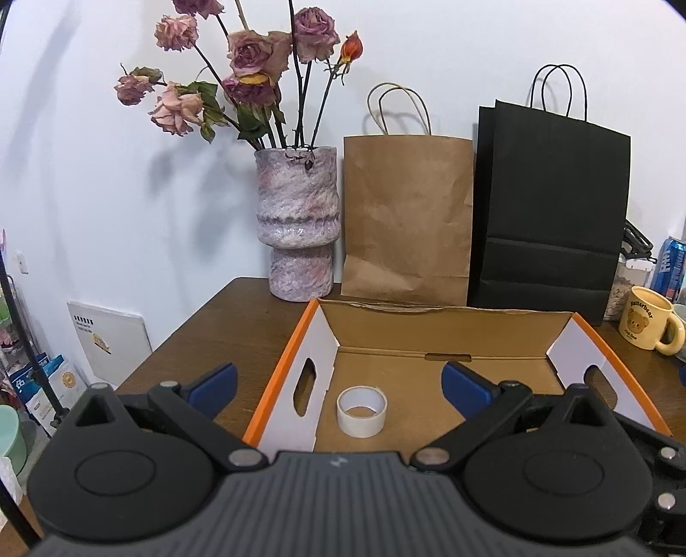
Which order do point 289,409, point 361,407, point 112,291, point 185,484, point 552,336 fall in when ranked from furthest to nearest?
point 112,291 → point 552,336 → point 361,407 → point 289,409 → point 185,484

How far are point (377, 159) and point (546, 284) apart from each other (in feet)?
1.070

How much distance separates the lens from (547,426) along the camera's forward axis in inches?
2.50

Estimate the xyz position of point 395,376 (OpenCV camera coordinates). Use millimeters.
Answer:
(60, 100, 340)

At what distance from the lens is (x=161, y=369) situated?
0.337m

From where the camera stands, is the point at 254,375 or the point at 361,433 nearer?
the point at 361,433

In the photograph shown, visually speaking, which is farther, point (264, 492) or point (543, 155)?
point (543, 155)

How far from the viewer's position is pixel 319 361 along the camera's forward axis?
31.7cm

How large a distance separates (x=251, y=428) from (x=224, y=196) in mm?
507

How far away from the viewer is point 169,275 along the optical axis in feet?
2.229

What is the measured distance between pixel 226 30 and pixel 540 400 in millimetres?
633

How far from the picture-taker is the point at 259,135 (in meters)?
0.409

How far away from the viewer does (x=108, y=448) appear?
1.97 inches

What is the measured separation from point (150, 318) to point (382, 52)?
0.815 m

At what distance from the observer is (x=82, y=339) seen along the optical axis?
2.832 ft

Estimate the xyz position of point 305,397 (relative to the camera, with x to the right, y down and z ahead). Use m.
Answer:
(-0.032, 0.102, 0.278)

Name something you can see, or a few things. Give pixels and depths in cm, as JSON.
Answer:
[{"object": "cardboard box", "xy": [446, 326], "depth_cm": 35.3}]

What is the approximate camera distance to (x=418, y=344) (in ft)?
1.206
